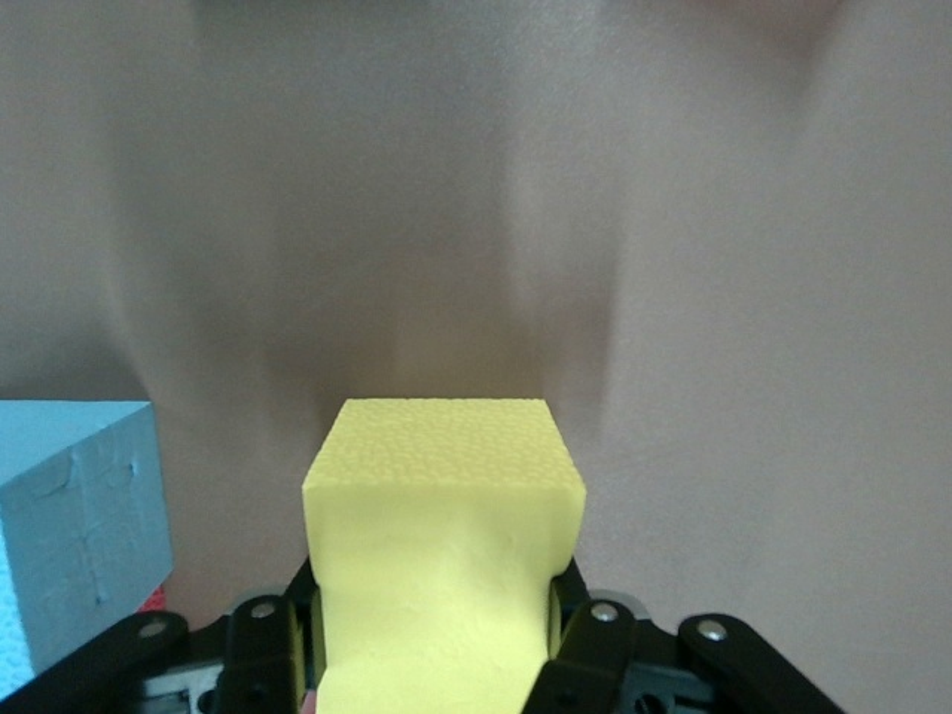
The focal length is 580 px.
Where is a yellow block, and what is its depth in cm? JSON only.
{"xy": [444, 505], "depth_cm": 12.5}
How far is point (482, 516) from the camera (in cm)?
12.6
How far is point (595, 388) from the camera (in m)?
0.177
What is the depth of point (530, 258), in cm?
16.8
